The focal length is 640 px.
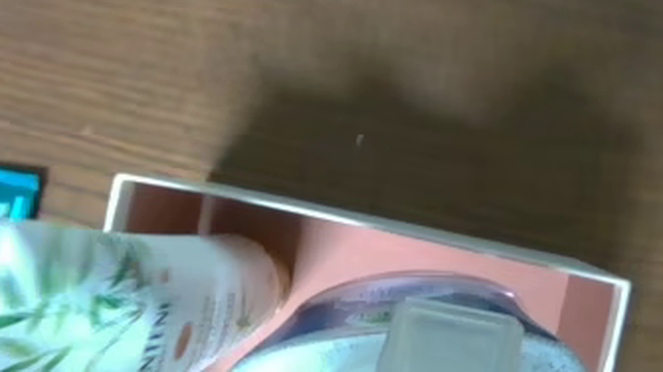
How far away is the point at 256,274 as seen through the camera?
0.263 m

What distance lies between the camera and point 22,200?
339mm

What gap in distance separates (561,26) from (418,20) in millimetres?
68

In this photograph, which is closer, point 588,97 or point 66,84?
point 588,97

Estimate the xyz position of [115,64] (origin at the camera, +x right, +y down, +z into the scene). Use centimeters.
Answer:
(-10.9, -6.1, 34.2)

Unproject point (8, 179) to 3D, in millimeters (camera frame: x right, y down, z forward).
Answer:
(-164, -3, 344)

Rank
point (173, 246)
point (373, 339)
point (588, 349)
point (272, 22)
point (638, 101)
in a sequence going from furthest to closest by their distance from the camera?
point (272, 22) > point (638, 101) > point (588, 349) > point (173, 246) > point (373, 339)

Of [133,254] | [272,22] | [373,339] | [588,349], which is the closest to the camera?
[373,339]

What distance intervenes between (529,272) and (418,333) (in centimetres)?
23.3

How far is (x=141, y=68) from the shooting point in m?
0.340

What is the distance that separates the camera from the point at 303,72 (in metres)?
0.326

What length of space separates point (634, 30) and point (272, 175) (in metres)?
0.189

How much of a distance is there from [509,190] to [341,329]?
0.201 meters

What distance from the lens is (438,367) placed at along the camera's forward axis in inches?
3.33

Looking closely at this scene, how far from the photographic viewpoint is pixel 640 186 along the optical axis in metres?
0.298

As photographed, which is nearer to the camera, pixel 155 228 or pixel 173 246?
pixel 173 246

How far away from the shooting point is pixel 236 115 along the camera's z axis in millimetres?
331

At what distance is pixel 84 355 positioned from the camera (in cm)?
15.5

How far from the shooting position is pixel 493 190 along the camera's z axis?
12.19 inches

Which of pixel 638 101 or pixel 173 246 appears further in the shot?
pixel 638 101

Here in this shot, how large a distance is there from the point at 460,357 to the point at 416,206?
0.232m

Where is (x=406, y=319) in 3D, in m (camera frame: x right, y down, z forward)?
(0.011, 0.019, 0.090)

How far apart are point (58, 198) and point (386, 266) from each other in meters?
0.174
